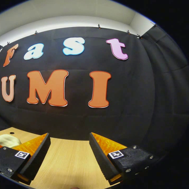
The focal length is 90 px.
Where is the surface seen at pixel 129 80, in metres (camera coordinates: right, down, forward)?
(0.298, -0.125, 0.659)

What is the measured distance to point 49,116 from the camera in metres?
0.57

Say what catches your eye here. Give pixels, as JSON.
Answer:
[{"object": "table", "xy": [68, 163]}, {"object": "suitcase", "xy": [6, 140]}]

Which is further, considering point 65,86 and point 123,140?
point 123,140

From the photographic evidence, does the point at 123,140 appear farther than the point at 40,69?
Yes

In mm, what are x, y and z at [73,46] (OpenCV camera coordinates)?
(-146, -456, 586)

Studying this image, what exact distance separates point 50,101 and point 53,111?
9.0cm

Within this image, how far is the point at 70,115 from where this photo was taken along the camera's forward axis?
23.55 inches

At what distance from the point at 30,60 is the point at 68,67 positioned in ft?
1.27

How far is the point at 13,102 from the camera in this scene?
50.4cm

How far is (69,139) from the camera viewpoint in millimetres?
630

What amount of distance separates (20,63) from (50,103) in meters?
0.56

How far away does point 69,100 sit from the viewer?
1.924 ft

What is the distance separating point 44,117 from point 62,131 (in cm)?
20.4

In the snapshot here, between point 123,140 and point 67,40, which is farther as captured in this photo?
point 123,140

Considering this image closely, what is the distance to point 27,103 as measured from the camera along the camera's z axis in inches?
20.99

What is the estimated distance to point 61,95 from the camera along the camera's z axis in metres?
0.57

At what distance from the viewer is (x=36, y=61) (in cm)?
54.3
